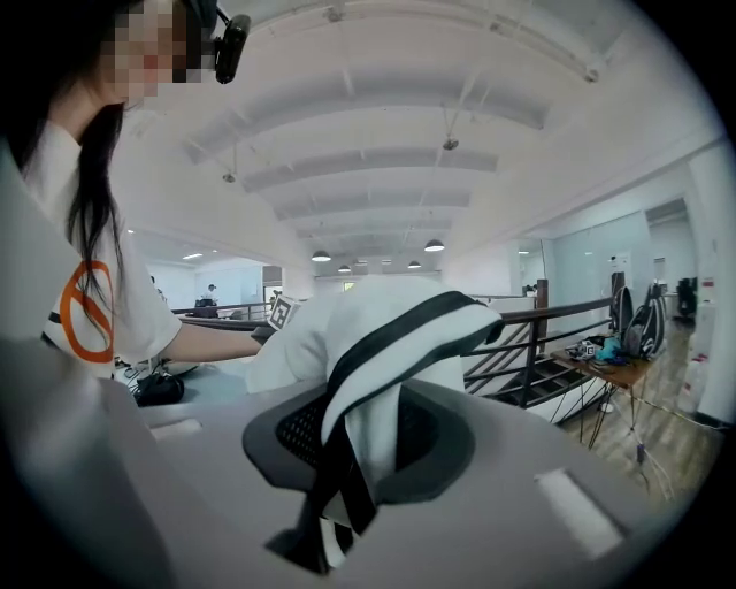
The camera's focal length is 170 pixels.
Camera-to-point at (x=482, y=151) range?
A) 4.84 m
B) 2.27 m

B

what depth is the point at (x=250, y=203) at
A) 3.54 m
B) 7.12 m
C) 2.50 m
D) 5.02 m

A

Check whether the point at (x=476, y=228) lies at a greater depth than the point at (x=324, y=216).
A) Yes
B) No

B

